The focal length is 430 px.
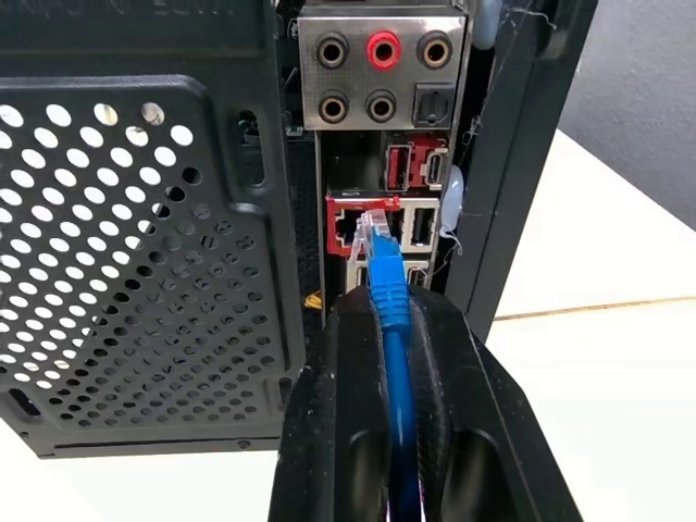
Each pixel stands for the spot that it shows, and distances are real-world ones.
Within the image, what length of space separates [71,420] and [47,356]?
1.58 inches

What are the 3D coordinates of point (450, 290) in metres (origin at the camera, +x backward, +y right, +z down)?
(-0.141, 0.035, 0.010)

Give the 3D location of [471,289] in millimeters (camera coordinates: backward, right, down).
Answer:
(-141, 42, 10)

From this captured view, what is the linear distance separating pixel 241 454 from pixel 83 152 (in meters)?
0.154

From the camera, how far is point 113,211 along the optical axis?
4.47 inches

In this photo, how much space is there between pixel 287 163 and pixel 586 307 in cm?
22.2

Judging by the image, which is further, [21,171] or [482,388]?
[21,171]

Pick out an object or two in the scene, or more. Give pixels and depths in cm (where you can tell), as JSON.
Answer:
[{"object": "blue ethernet cable", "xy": [392, 360]}, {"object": "clear plastic plug", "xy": [373, 235]}, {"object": "port", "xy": [351, 228], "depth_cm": 12.7}]

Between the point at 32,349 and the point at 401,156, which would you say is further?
the point at 32,349

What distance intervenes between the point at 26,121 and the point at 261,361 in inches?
3.94

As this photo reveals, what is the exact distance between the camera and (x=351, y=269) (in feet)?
0.432

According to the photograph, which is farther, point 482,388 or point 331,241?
point 331,241

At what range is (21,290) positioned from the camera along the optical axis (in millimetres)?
129

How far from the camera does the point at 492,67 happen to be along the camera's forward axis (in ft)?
0.326

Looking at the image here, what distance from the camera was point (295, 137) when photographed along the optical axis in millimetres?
112

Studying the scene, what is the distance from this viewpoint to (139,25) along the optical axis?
87 mm

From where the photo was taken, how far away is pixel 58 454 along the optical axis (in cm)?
18.8

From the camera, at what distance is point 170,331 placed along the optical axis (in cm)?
14.3
